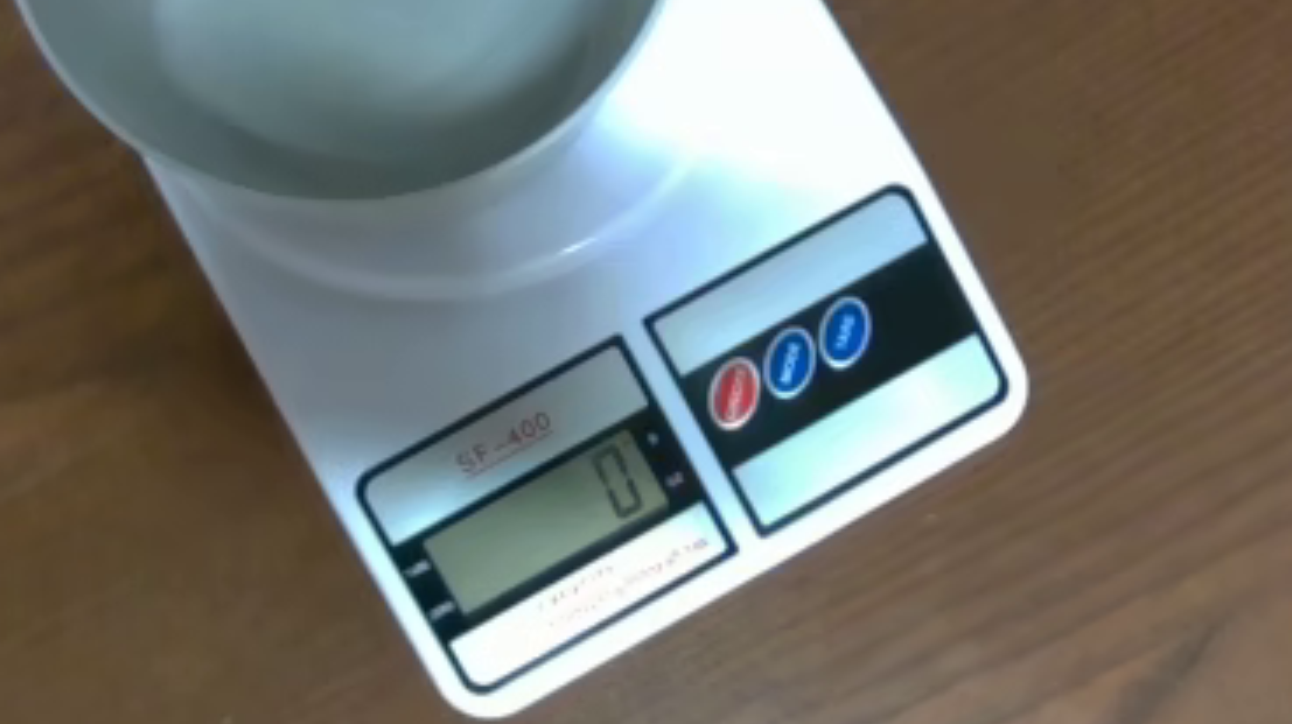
* **the display at (x=596, y=491) breadth:** 1.8 centimeters
* **length (the display at (x=596, y=491)):** 5.1 centimeters
* **sensor-to-display at (x=596, y=491) distance:** 25.1 centimeters
* **the white scale at (x=621, y=368) depth estimate:** 25.0 centimeters
